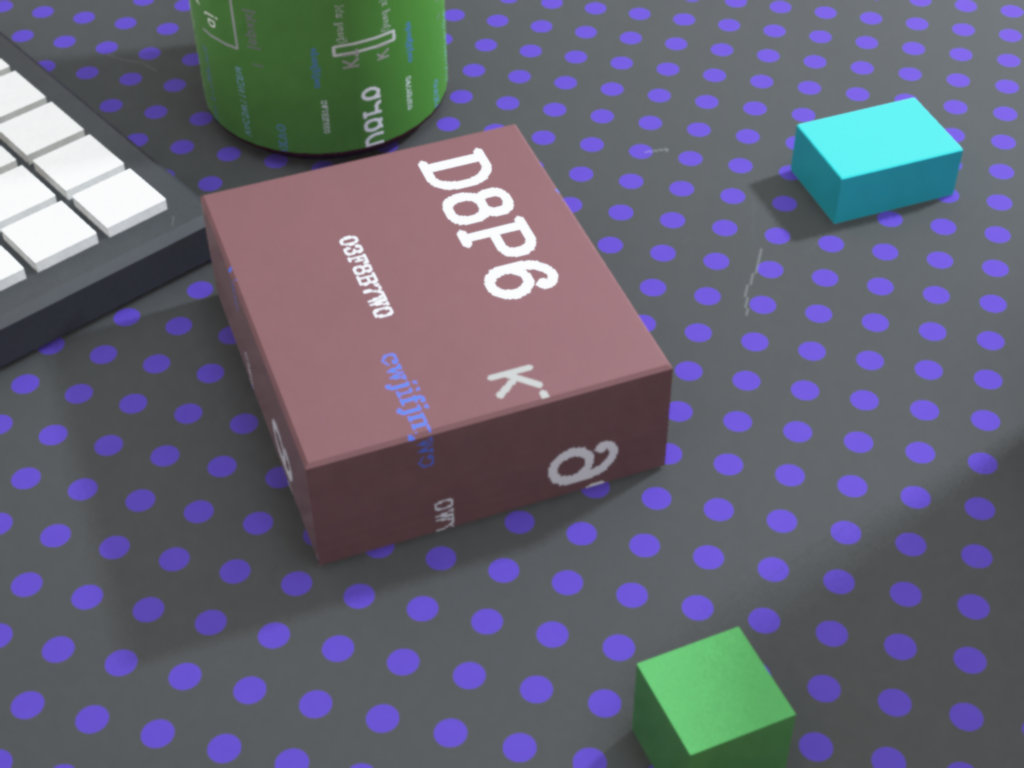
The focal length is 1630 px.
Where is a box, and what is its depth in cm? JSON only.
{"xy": [433, 340], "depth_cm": 33.3}
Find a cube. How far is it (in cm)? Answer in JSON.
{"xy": [711, 707], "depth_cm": 28.0}
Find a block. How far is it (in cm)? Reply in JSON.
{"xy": [875, 160], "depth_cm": 40.1}
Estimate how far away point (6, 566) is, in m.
0.330
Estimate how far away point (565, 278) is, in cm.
34.6
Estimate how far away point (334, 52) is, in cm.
40.0
